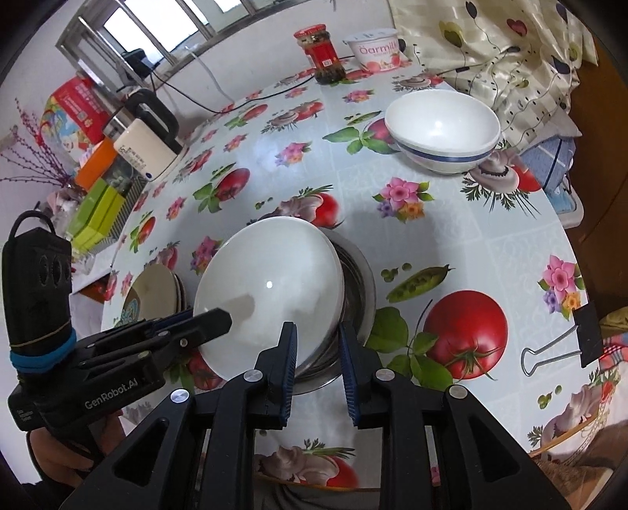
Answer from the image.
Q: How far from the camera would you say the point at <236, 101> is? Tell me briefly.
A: 0.586 metres.
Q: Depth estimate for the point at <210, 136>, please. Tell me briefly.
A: Maybe 0.500 metres.
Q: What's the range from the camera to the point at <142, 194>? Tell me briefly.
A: Somewhere near 0.541 metres.
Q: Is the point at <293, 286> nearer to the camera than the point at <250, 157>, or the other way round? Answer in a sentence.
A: That would be the point at <293, 286>.
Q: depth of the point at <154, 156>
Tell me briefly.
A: About 0.458 metres.
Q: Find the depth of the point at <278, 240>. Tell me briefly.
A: About 0.168 metres from the camera.
